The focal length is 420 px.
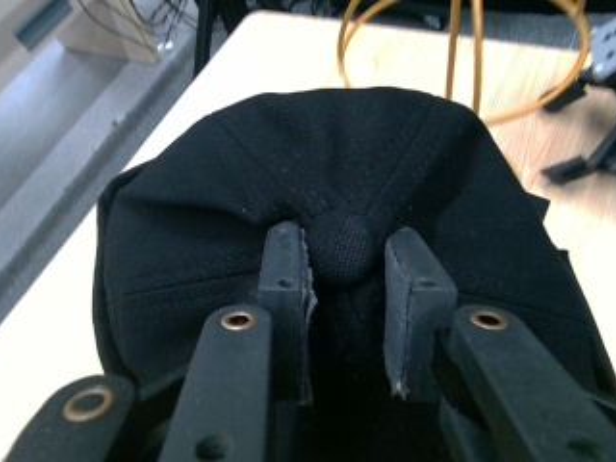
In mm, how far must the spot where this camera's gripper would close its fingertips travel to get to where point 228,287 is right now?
30

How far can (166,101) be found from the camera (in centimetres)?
159.5

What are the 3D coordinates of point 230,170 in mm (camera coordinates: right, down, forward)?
(-26, -20, 137)

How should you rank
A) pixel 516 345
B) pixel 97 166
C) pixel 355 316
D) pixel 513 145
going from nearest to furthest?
pixel 516 345, pixel 355 316, pixel 513 145, pixel 97 166

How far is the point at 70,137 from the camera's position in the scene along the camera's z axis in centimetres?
156.4

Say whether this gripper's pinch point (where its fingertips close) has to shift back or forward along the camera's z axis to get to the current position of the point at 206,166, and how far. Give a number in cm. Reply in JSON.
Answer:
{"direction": "forward", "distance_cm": 2.9}

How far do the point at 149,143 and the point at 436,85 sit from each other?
388mm

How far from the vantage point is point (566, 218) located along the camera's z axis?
402 millimetres

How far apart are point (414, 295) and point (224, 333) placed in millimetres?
36

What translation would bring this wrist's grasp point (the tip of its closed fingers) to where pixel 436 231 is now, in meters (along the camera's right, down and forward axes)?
(0.032, -0.007, 0.013)

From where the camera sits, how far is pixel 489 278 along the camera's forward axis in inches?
4.59

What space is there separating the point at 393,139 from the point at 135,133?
1.586m

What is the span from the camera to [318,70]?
579mm

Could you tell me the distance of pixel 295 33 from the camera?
0.627 meters

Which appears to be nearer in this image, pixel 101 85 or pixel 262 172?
pixel 262 172

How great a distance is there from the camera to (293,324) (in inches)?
3.21

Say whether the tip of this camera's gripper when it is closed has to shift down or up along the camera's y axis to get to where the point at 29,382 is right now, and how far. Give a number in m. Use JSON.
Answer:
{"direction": "down", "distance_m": 0.149}

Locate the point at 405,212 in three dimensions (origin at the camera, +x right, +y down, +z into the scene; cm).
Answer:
(2.7, -0.5, 11.9)

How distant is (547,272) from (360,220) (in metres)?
0.058

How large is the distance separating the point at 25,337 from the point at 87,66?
1695 millimetres

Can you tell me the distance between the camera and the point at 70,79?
175.6 centimetres

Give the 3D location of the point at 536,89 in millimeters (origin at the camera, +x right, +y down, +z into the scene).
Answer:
(263, -163, 486)

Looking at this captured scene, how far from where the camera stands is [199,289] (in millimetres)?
116

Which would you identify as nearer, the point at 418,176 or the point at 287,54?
the point at 418,176

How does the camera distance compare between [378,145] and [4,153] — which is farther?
[4,153]

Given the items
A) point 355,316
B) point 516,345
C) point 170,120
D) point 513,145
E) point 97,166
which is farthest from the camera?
point 97,166
